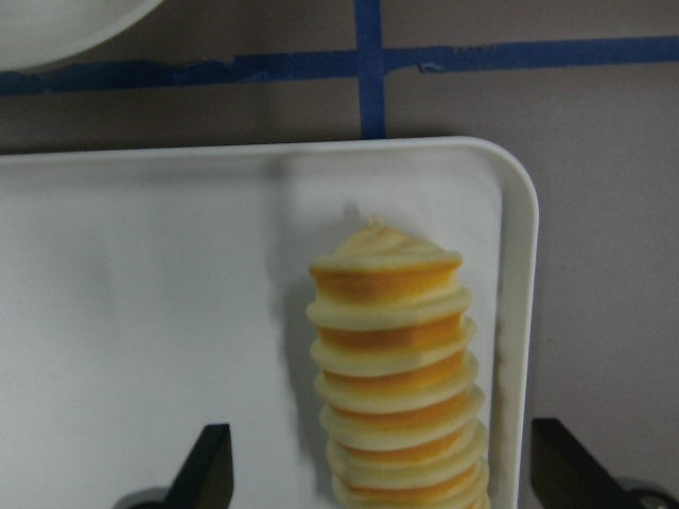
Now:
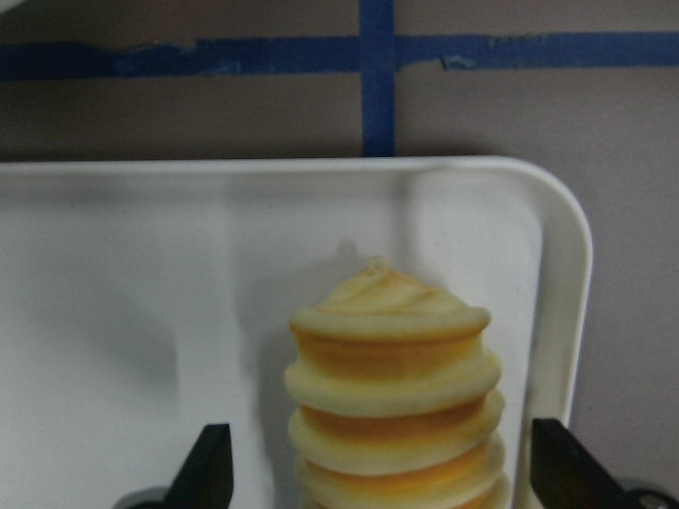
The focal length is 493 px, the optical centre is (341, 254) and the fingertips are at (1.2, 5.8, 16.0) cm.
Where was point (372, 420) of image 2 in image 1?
[375, 332]
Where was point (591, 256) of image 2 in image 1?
[538, 212]
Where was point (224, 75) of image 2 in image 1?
[255, 82]
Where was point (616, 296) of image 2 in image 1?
[563, 246]
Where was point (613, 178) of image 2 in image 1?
[554, 153]
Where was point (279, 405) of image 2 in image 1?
[301, 342]
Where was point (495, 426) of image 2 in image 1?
[469, 343]
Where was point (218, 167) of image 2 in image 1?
[254, 149]
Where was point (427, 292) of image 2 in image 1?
[413, 240]
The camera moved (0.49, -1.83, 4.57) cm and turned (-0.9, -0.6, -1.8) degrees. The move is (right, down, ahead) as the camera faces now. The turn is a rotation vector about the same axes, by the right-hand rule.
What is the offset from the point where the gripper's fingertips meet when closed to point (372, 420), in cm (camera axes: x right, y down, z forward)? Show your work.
In image 1: (375, 332)
Lens distortion: small
Corrected for the turn = (375, 332) rotated by (0.9, 0.6, 1.8) degrees = (378, 325)
Parallax in y = 325 − 420 = -95 px
Pixels from centre = 325 − 254 = 71 px
Depth = (focal length × move down − pixels from centre × move ahead) / parallax = (493 × (-1.83) − 71 × 4.57) / (-95) = (-902.19 − 324.47) / (-95) = -1226.66 / (-95) = 12.9 cm
Right of the camera = (x − centre x) × depth / focal length = (372 − 341) × 12.9 / 493 = 0.8 cm
Down from the camera = (y − centre y) × depth / focal length = (420 − 254) × 12.9 / 493 = 4.3 cm
From the fingertips = (right, down, depth) − fingertips = (0.8, 4.3, 12.9) − (1.2, 5.8, 16.0) = (-0.4, -1.5, -3.1) cm
Between the fingers? maybe
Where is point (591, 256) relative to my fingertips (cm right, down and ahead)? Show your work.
In image 1: (538, 212)
Lens distortion: small
Corrected for the turn = (538, 212) rotated by (0.9, 0.6, 1.8) degrees = (546, 210)
Parallax in y = 210 − 256 = -46 px
Pixels from centre = 210 − 254 = -44 px
Depth = (focal length × move down − pixels from centre × move ahead) / parallax = (493 × (-1.83) − (-44) × 4.57) / (-46) = (-902.19 − (-201.08)) / (-46) = -701.11 / (-46) = 15.2 cm
Right of the camera = (x − centre x) × depth / focal length = (591 − 341) × 15.2 / 493 = 7.7 cm
Down from the camera = (y − centre y) × depth / focal length = (256 − 254) × 15.2 / 493 = 0.1 cm
From the fingertips = (right, down, depth) − fingertips = (7.7, 0.1, 15.2) − (1.2, 5.8, 16.0) = (6.5, -5.7, -0.8) cm
Between the fingers? no
